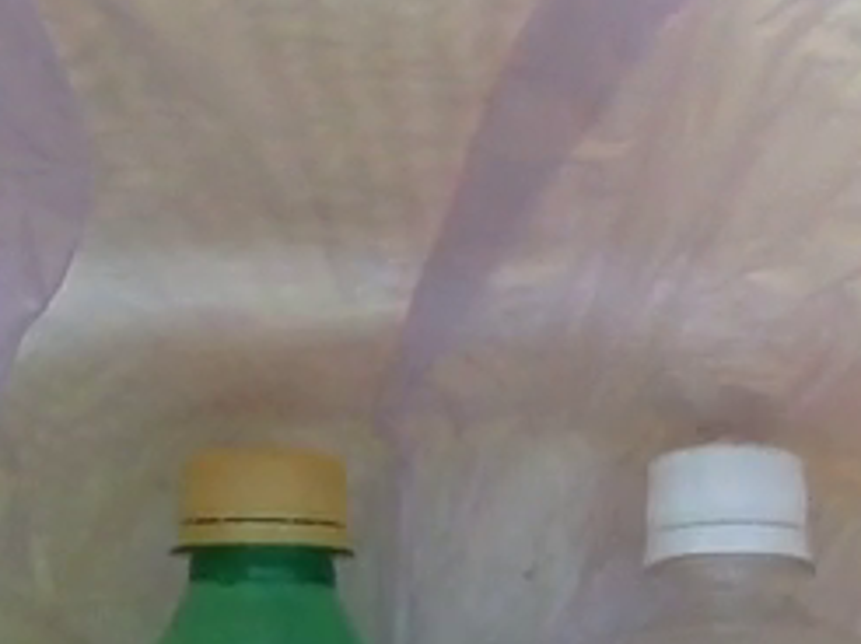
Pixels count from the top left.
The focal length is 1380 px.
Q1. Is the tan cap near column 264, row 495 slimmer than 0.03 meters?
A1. yep

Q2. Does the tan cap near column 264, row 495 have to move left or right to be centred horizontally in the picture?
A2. right

